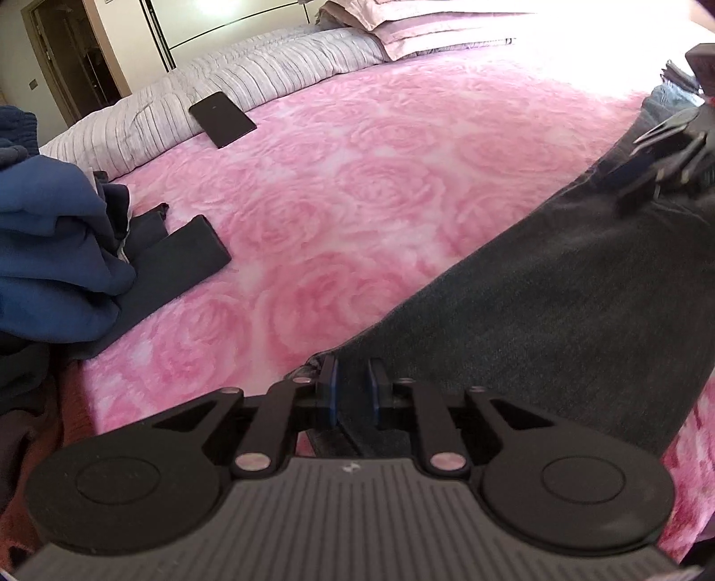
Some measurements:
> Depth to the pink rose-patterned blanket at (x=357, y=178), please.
321 millimetres.
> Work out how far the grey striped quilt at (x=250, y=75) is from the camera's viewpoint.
547 millimetres.
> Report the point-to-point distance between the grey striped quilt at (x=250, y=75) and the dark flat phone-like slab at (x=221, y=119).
132 millimetres.
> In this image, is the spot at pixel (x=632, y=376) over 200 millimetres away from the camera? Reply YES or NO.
NO.
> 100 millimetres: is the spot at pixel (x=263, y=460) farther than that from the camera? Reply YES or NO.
NO.
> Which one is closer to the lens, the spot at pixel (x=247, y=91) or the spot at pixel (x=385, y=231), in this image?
The spot at pixel (x=385, y=231).
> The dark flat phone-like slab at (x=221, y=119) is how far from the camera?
509 millimetres.
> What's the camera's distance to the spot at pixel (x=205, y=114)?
514 millimetres.
